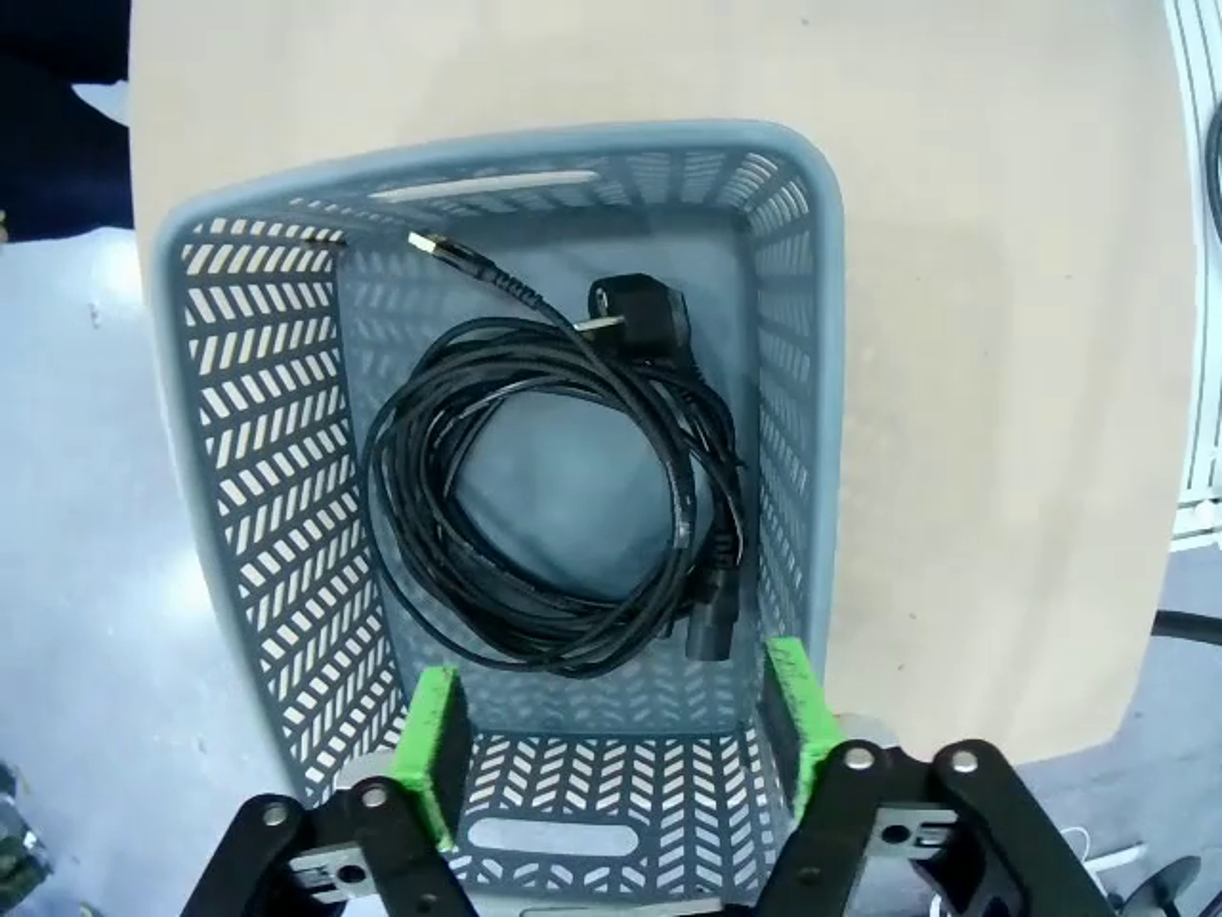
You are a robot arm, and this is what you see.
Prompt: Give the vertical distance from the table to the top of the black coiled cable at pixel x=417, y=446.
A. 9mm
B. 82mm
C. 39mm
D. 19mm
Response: C

